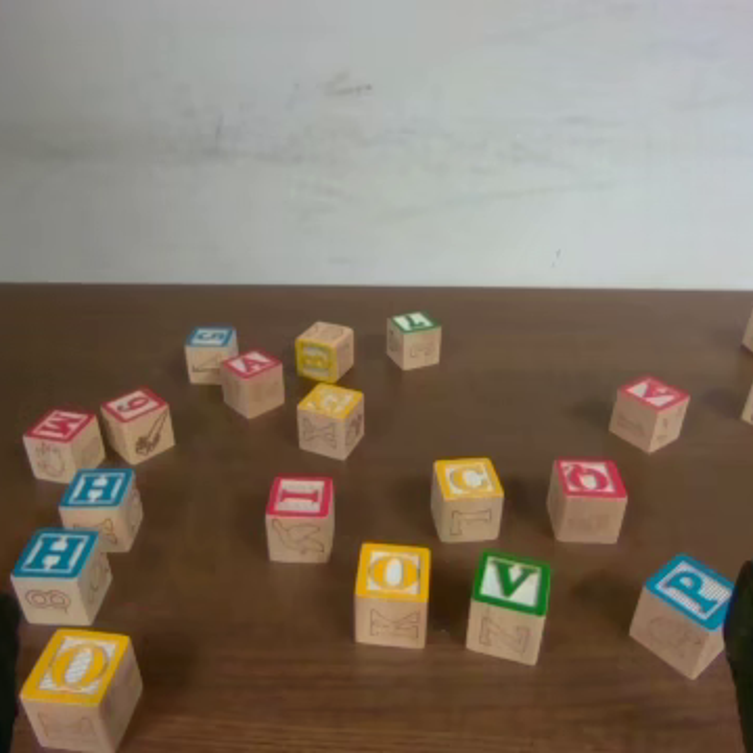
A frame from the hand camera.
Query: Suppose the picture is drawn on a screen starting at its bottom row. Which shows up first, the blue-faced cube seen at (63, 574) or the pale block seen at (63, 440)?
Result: the blue-faced cube
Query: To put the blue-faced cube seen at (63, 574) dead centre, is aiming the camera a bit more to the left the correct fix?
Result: yes
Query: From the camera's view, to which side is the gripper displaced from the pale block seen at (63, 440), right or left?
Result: right
